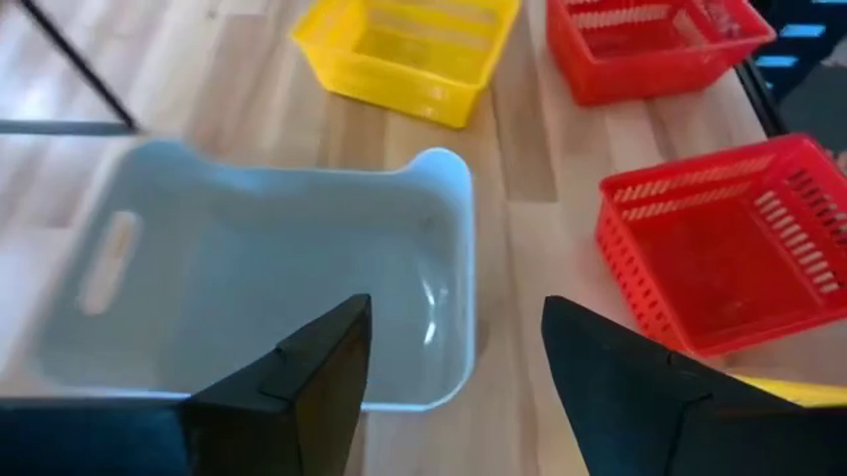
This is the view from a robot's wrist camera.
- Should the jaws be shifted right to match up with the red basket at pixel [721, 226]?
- Yes
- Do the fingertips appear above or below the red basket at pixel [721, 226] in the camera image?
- Below
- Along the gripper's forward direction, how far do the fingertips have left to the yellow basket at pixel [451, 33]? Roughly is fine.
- About 33 centimetres
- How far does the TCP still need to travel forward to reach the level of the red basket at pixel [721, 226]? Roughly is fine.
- About 20 centimetres
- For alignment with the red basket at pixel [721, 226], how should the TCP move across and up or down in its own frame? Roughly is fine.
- Right by 21 centimetres, down by 4 centimetres
